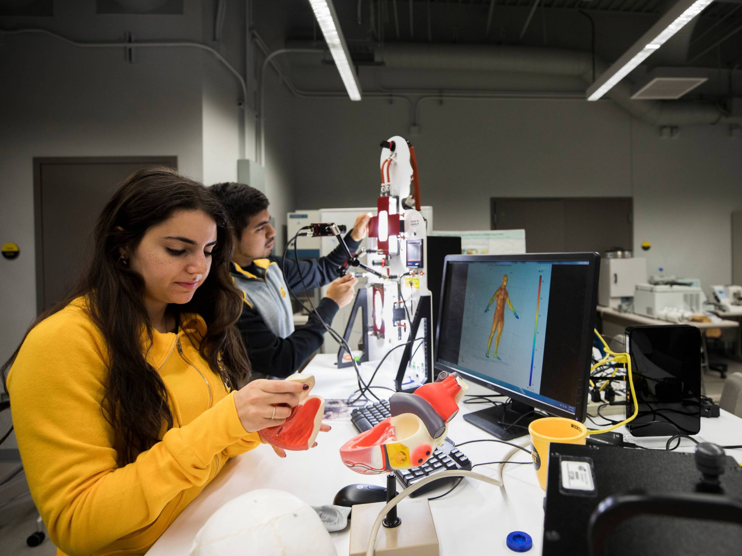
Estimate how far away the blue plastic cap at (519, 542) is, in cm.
69.0
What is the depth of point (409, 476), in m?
0.895
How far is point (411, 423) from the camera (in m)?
0.652
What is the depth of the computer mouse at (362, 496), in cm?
82.2
